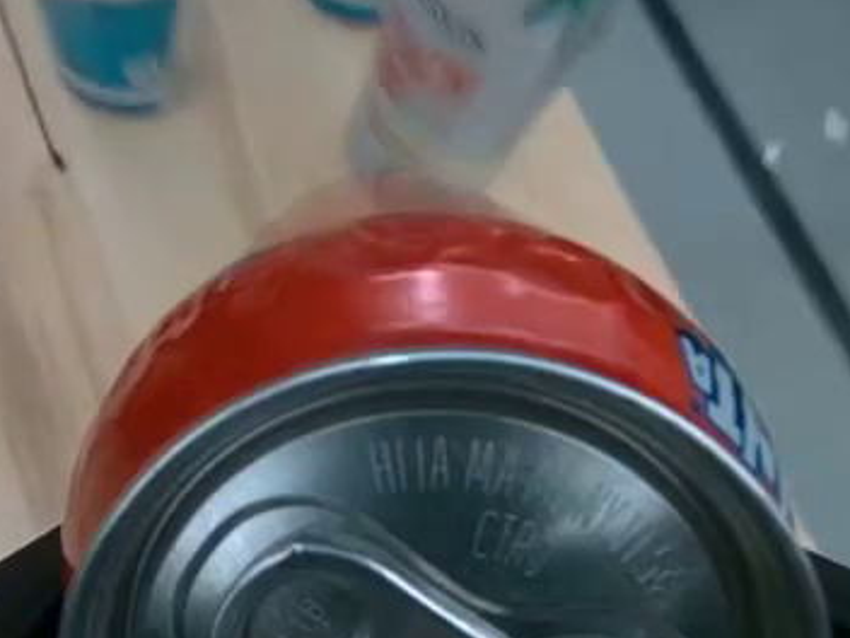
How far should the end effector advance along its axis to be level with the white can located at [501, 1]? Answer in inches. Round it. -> Approximately 4 inches.
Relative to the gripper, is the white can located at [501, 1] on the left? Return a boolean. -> False
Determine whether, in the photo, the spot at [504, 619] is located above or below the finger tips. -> Below.
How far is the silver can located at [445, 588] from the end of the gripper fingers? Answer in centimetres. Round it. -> Approximately 4 centimetres.
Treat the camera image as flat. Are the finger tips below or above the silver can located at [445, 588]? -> Above.
